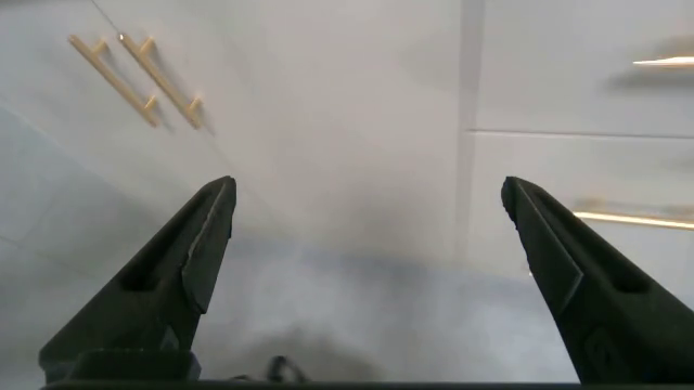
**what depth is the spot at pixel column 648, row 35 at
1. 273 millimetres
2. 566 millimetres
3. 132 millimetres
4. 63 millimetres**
1

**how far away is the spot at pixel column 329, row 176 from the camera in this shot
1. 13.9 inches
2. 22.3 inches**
2

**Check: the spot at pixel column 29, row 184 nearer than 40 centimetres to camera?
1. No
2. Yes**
1

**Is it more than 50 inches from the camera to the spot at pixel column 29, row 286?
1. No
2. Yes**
1

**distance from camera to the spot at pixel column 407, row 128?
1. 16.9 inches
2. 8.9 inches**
1

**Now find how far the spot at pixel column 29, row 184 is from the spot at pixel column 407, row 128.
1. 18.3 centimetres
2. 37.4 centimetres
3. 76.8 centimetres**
3

